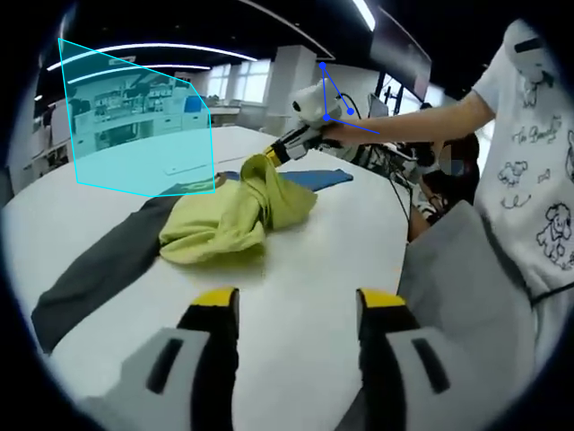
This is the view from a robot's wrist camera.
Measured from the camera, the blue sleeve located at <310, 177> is 568 mm away.
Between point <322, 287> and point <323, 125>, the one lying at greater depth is point <323, 125>.
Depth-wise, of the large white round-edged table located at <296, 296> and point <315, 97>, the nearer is the large white round-edged table located at <296, 296>.
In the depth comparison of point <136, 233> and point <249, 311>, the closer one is point <249, 311>.
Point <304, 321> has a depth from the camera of 194 mm.
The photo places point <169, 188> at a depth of 374 mm.
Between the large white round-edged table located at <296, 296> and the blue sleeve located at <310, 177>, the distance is 405 mm.
